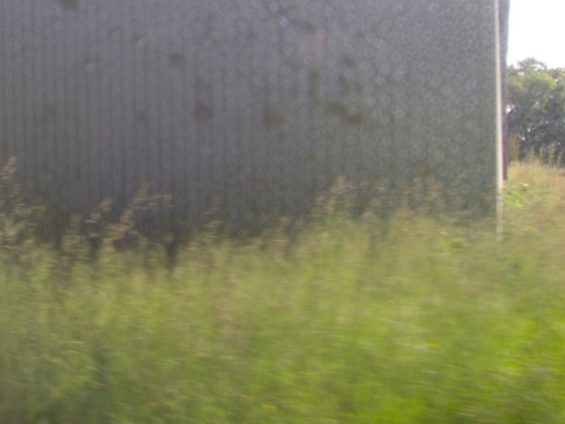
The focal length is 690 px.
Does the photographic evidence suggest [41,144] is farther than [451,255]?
Yes

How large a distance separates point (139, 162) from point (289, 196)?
209 centimetres

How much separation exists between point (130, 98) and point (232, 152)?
5.28ft

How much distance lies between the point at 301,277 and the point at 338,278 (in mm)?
940

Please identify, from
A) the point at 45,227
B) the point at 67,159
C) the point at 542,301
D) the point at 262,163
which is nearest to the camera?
the point at 542,301

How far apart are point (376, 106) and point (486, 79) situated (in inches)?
45.4

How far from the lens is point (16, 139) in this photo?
9.60m

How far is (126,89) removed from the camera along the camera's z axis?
9.03 meters

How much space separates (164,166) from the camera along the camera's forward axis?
8.96 m

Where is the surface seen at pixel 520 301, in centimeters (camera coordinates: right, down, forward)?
(156, 57, 509)

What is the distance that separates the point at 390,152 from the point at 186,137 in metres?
2.54

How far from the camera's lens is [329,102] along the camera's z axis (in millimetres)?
8339

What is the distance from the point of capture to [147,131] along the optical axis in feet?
29.6

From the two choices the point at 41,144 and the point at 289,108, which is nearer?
the point at 289,108

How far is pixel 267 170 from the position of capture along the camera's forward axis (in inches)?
338

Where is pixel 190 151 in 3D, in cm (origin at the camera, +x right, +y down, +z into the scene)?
(-119, -76, 884)

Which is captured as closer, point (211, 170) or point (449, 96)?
point (449, 96)

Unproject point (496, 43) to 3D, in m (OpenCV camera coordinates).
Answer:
(2.21, -1.73, 7.82)

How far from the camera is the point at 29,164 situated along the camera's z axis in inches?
376

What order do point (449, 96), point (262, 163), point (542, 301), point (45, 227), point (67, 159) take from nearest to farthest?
1. point (542, 301)
2. point (45, 227)
3. point (449, 96)
4. point (262, 163)
5. point (67, 159)

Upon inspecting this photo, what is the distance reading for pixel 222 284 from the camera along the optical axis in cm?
536

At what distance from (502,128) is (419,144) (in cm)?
85

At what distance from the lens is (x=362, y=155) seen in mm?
8271
